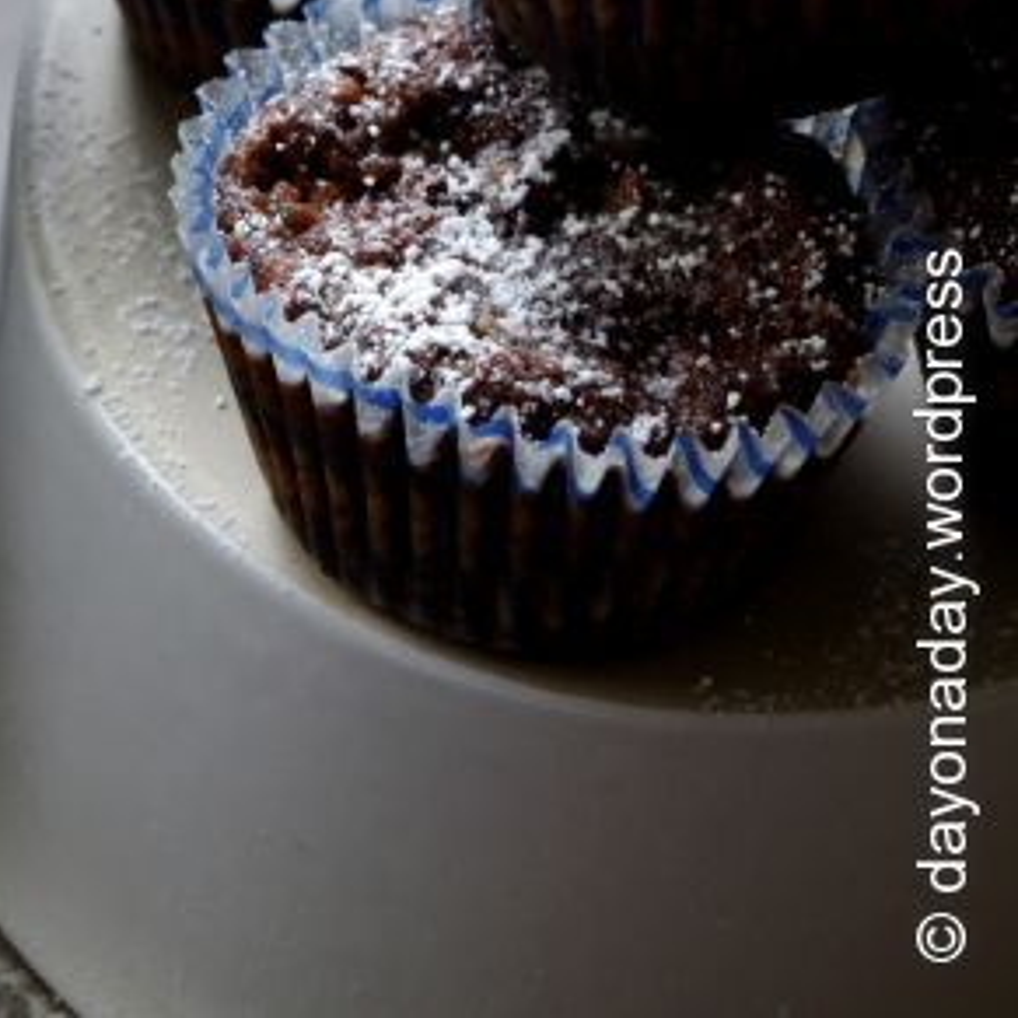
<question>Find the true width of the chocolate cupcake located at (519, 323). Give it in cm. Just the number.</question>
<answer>6.5</answer>
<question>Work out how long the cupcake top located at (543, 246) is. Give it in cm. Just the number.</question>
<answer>6.1</answer>
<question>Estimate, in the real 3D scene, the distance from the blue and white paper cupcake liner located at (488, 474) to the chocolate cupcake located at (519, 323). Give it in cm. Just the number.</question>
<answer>1.5</answer>
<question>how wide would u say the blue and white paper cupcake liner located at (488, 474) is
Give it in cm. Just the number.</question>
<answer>6.1</answer>
